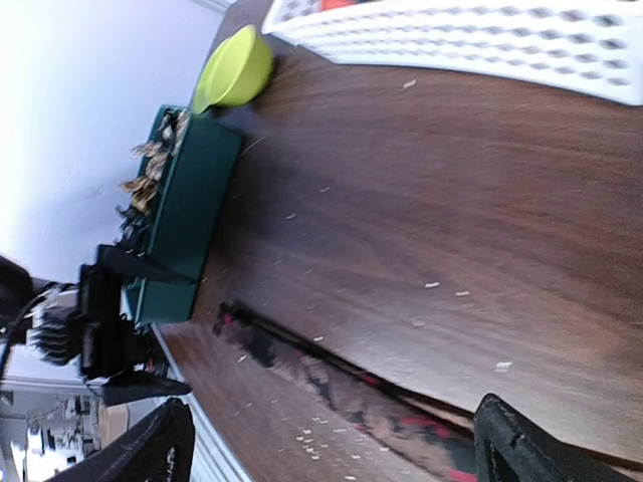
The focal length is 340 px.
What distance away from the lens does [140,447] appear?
0.208 feet

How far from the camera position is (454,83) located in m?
0.210

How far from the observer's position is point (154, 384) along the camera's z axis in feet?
0.818

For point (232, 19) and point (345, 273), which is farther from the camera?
point (232, 19)

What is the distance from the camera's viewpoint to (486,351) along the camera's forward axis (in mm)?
169

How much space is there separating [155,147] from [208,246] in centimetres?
19.0

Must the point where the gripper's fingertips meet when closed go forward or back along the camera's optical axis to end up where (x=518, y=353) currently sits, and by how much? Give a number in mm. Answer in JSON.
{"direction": "forward", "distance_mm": 63}

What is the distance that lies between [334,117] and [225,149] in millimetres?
167

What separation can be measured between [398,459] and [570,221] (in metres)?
0.183

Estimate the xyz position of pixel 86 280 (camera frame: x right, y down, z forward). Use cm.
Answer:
(-19.5, 3.4, 22.9)

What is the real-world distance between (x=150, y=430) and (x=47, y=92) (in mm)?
777

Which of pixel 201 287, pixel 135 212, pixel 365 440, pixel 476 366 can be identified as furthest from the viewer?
pixel 135 212

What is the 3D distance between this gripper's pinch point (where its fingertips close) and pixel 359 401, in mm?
134

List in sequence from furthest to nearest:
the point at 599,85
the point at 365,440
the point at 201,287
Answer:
the point at 201,287 > the point at 365,440 > the point at 599,85

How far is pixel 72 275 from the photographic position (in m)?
0.628

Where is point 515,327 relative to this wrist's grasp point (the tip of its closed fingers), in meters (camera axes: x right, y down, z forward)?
(0.100, -0.007, 0.068)

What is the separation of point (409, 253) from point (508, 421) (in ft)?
0.504

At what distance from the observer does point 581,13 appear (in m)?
0.083

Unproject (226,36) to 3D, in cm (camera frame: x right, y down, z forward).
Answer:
(-20.4, -41.3, 59.2)

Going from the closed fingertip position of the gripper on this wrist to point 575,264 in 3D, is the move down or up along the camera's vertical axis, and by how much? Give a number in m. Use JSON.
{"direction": "up", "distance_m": 0.041}

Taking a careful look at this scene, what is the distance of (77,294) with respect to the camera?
0.228 m

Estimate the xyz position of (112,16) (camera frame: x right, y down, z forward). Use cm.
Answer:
(-47.7, -49.4, 54.0)

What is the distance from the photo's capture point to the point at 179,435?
8.2cm

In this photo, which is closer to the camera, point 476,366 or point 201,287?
point 476,366

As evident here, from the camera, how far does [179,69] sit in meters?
0.675

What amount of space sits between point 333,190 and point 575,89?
7.79 inches

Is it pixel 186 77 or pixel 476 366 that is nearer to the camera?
pixel 476 366
